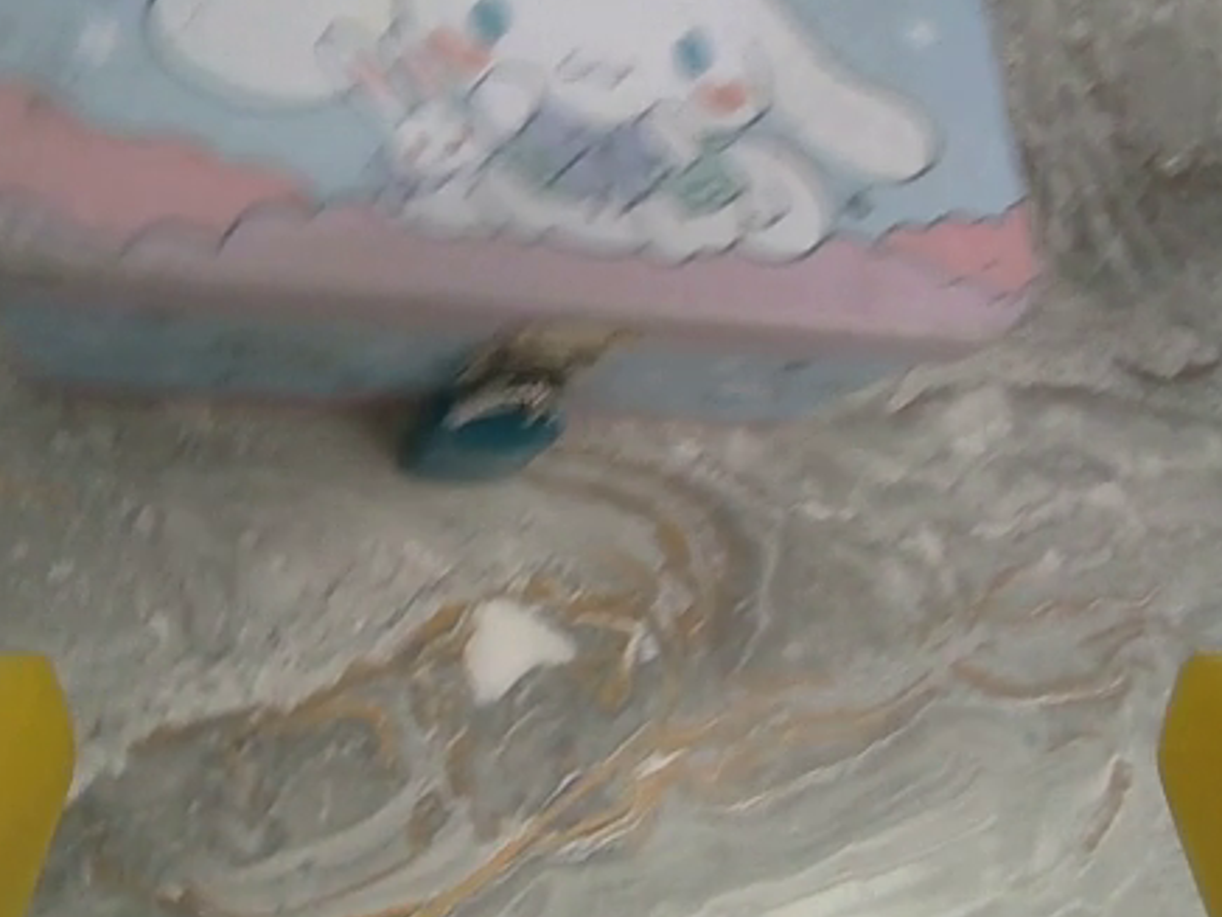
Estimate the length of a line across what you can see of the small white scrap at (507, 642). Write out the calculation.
Physical span ≈ 1.7 cm
Endpoints: (466, 665), (545, 622)
Span in pixels = sqrt((545 - 466)^2 + (665 - 622)^2) = 90 px
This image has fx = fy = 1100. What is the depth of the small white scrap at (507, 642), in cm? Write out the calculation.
Depth = focal length * physical span / span in pixels = 1100 * 1.7 / 90 = 20.8 cm
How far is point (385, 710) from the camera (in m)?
0.201
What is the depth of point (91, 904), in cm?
17.5
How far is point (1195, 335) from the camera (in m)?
0.315
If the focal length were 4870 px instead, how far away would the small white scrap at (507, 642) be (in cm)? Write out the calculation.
Depth = focal length * physical span / span in pixels = 4870 * 1.7 / 90 = 92.0 cm
